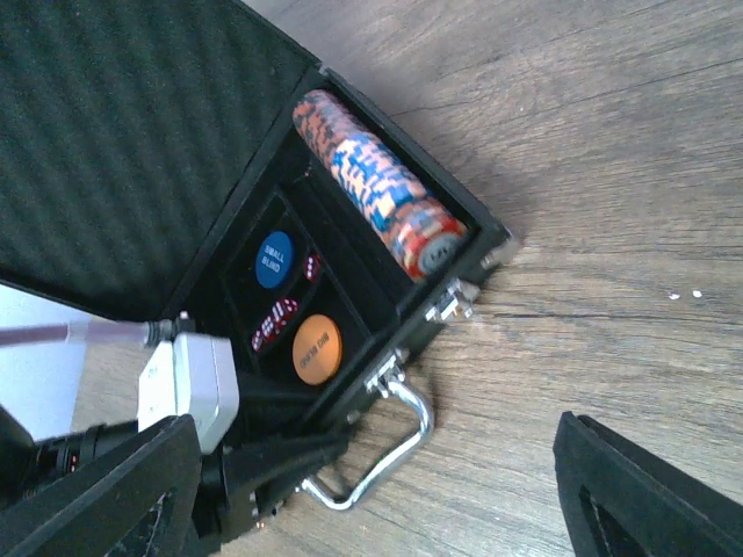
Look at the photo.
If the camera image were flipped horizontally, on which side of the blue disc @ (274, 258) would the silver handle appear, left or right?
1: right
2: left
2
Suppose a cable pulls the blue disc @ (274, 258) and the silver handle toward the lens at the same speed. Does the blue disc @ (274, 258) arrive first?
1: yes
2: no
2
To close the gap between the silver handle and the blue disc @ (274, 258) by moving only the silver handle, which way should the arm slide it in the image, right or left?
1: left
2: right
1
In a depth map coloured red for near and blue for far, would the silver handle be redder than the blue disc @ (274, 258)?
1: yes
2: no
1
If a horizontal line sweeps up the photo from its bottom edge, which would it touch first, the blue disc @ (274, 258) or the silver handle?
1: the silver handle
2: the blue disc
1
